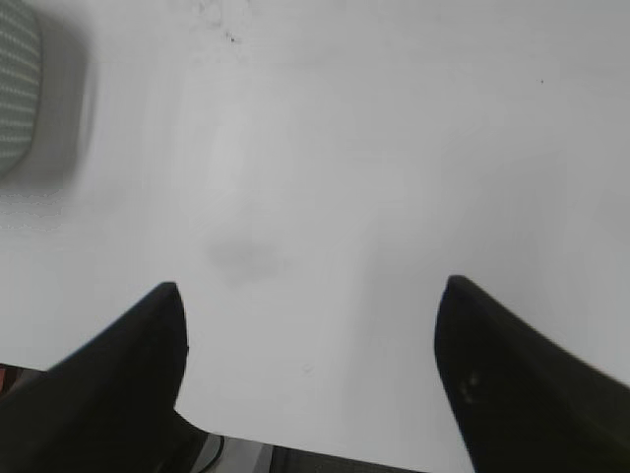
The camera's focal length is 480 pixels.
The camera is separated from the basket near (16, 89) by 33.1 centimetres.
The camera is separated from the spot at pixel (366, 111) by 35.0 centimetres.
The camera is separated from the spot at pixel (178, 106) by 35.7 centimetres.
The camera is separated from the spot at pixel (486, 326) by 9.3 centimetres.
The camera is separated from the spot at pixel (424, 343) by 36.1 centimetres.
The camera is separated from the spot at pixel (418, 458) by 36.7 centimetres.
